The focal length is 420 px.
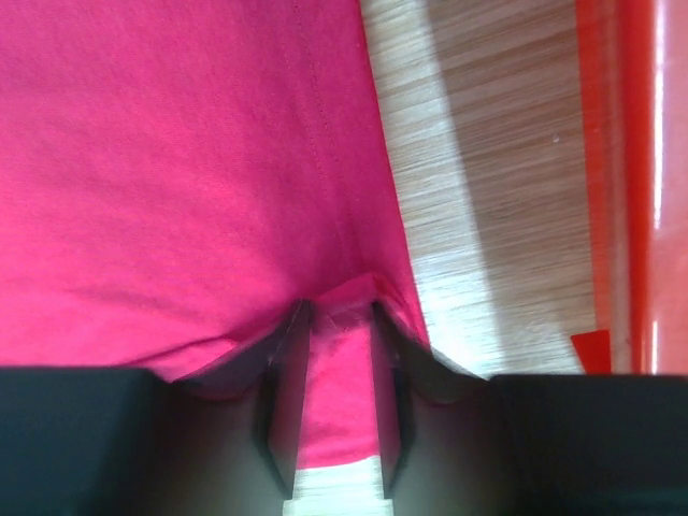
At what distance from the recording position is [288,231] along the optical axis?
14.9 cm

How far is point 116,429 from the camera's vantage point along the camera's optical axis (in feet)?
0.105

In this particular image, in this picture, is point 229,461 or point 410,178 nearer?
point 229,461

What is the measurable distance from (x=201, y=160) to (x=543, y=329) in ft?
0.465

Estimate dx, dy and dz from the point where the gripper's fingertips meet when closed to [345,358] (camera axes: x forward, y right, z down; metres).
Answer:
(0.032, 0.003, 0.026)

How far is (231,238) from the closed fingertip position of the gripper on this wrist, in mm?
46

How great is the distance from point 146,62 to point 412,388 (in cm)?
11.9

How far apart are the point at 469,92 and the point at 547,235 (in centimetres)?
5.7

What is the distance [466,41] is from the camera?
0.113m

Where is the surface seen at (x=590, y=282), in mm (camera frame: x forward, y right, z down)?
(151, 88, 9)

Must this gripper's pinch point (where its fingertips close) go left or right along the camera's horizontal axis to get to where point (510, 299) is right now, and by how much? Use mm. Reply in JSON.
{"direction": "right", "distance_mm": 65}

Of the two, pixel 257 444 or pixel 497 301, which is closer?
pixel 257 444

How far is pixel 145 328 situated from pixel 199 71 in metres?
0.114

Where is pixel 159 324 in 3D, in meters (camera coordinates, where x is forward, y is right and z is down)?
(0.181, -0.080, 0.029)

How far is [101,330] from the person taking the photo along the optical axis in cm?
18.7

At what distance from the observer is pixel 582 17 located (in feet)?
0.349

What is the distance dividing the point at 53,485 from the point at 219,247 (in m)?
0.130

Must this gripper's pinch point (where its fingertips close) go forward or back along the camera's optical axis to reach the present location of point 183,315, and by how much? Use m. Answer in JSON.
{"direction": "forward", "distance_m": 0.027}

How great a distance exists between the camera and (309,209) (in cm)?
14.3

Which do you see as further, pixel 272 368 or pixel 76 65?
pixel 76 65

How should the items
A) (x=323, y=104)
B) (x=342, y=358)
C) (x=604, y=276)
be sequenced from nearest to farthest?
1. (x=323, y=104)
2. (x=604, y=276)
3. (x=342, y=358)

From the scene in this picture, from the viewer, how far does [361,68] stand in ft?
0.386

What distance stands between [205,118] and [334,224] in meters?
0.053

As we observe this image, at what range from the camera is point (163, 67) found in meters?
0.124

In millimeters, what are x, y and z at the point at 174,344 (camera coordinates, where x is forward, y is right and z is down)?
(187, -76, 39)

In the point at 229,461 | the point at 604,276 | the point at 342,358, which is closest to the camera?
the point at 229,461

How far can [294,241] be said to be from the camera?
5.93 inches
